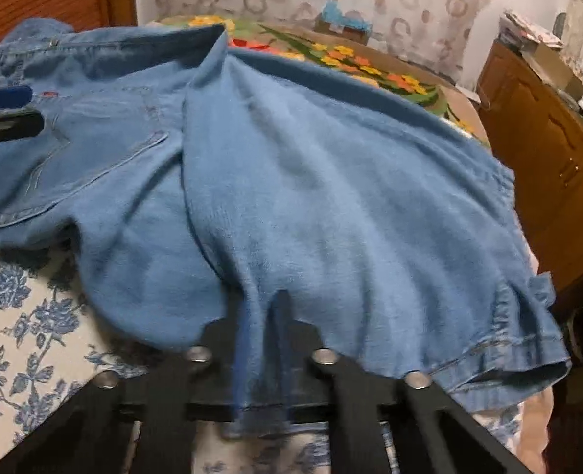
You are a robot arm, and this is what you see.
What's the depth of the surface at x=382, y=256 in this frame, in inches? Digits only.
5.9
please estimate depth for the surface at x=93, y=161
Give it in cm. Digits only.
15.0
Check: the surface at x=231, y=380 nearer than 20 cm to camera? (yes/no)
Yes
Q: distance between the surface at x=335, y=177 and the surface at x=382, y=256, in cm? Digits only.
5.2
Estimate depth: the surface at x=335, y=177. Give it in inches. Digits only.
6.7
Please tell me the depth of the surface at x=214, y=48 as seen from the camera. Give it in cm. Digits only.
20.3
